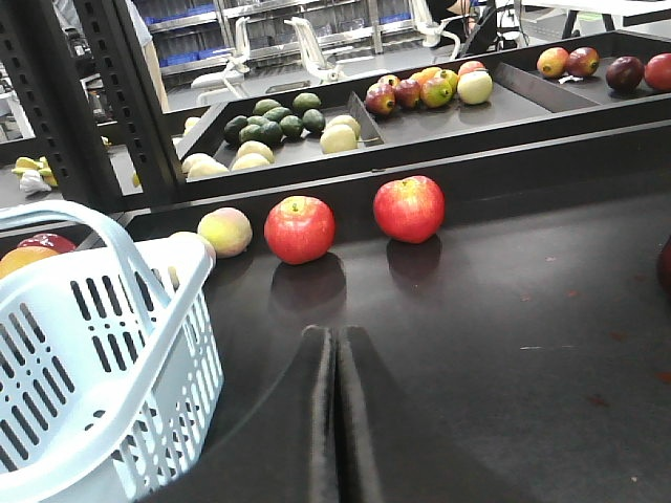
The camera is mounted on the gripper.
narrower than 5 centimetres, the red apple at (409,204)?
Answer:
No.
